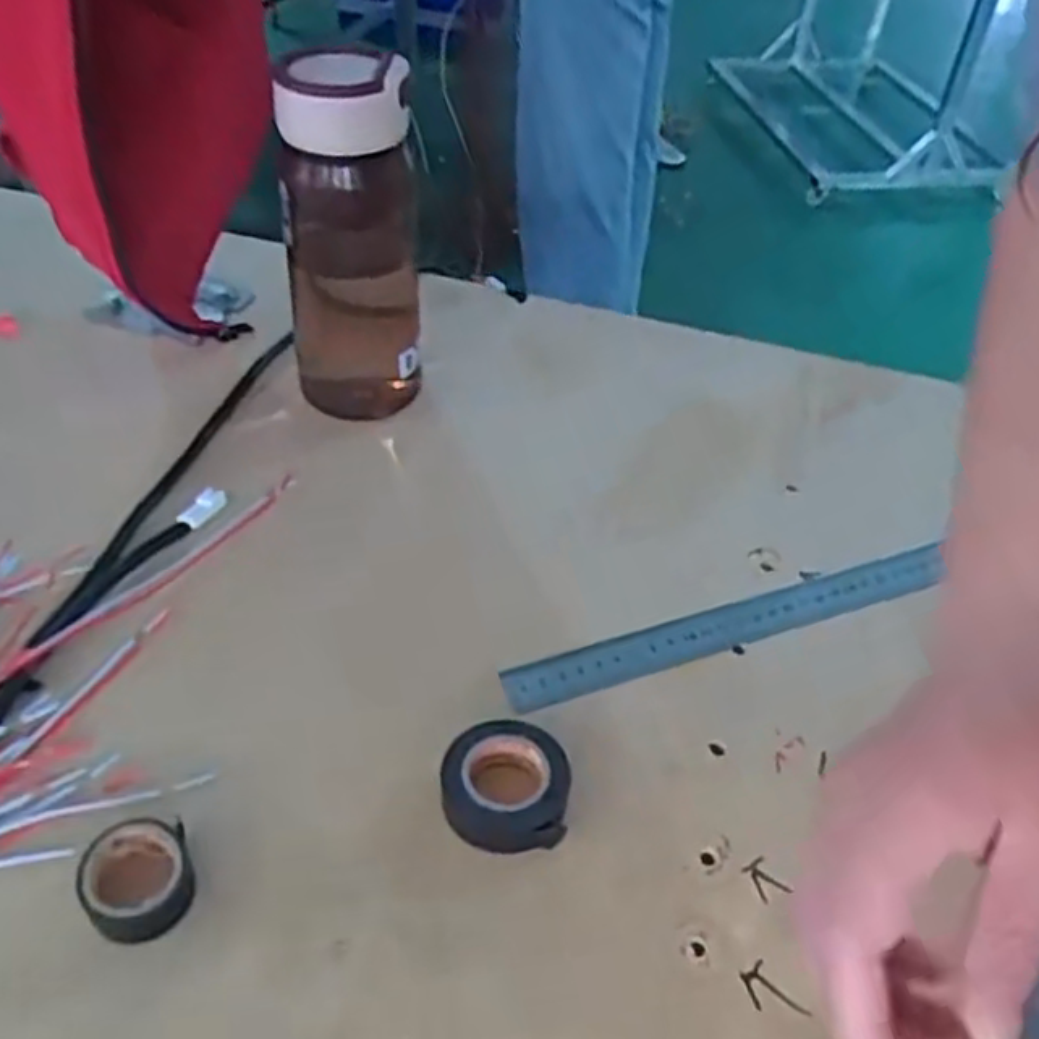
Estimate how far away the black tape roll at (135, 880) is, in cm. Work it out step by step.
Edge pixels: (135, 818), (135, 943)
Real size ≈ 4.9 cm
Apparent size = 943 - 818 = 125 px
Focal length ≈ 990 px
Depth = focal length × real size / apparent size = 990 × 4.9 / 125 = 38.8 cm
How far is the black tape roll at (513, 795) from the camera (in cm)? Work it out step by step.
Edge pixels: (505, 719), (505, 854)
Real size ≈ 5.8 cm
Apparent size = 854 - 719 = 135 px
Depth = focal length × real size / apparent size = 990 × 5.8 / 135 = 42.5 cm
